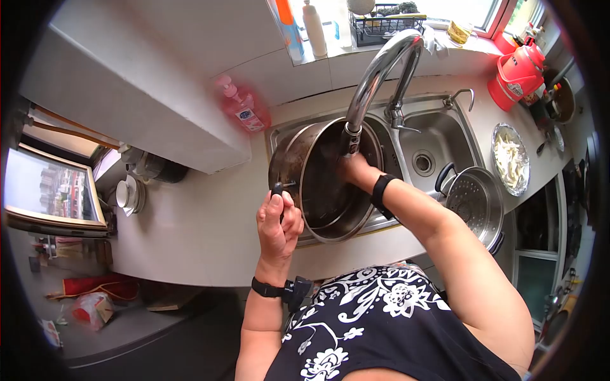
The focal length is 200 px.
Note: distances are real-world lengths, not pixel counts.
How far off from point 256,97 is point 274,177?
302mm

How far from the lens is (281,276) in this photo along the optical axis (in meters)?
0.322

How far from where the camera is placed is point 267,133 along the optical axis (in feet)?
2.157

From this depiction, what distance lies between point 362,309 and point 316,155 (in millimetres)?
382

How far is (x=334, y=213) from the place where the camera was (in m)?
0.526

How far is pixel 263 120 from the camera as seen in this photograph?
1.979ft

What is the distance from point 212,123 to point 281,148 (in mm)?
201

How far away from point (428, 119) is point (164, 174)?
102.7cm

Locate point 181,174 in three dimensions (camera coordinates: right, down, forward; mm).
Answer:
(-441, -31, 613)

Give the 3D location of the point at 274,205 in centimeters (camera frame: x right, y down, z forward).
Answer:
(-4.1, 3.3, 28.1)

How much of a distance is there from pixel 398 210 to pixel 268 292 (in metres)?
0.274

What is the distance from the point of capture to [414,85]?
58.3 centimetres

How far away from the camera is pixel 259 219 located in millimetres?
314

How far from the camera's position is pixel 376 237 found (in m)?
0.528

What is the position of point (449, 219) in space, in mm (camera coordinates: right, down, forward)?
(223, 57, 234)

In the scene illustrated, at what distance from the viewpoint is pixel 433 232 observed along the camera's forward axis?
25.5cm

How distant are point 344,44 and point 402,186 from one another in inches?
17.37

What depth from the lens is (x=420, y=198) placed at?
288 millimetres
